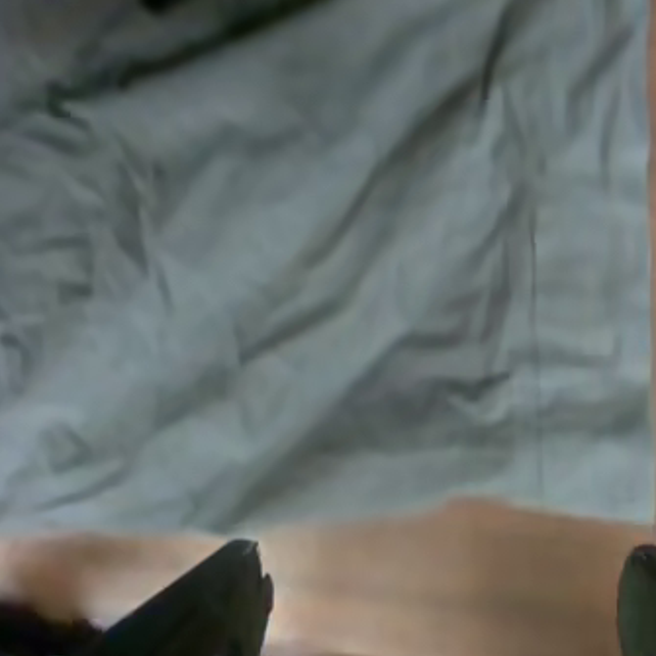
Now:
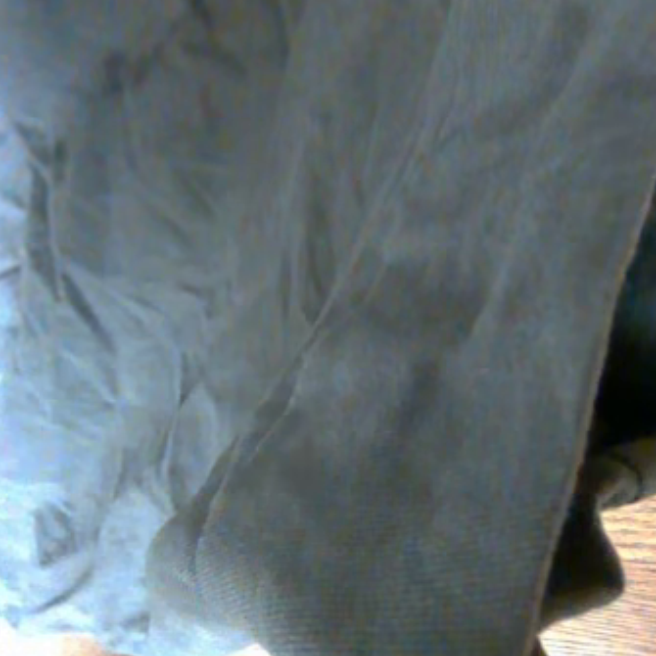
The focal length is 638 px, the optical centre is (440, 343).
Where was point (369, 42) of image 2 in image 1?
[429, 173]
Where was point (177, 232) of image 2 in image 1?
[250, 243]
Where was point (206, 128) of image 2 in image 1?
[294, 184]
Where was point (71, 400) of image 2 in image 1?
[108, 344]
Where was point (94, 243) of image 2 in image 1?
[169, 235]
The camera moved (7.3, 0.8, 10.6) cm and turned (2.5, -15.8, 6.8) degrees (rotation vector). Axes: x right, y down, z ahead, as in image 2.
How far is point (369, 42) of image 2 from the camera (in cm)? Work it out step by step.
Same point in image 1: (429, 173)
Lens distortion: small
Corrected for the turn = (429, 173) rotated by (-2.5, 15.8, -6.8) degrees = (588, 190)
Parallax in x = 588 - 369 = 219 px
Pixels from centre = 588 - 440 = 148 px
Depth = (focal length · move right - pixels from centre · move ahead) / parallax = (638 · 7.3 - 148 · 10.6) / 219 = (4657.4 - 1568.8) / 219 = 3088.6 / 219 = 14.1 cm
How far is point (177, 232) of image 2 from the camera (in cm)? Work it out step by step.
Same point in image 1: (250, 243)
Lens distortion: small
Corrected for the turn = (250, 243) rotated by (-2.5, 15.8, -6.8) degrees = (423, 287)
Parallax in x = 423 - 177 = 246 px
Pixels from centre = 423 - 440 = -17 px
Depth = (focal length · move right - pixels from centre · move ahead) / parallax = (638 · 7.3 - (-17) · 10.6) / 246 = (4657.4 - (-180.2)) / 246 = 4837.6 / 246 = 19.7 cm
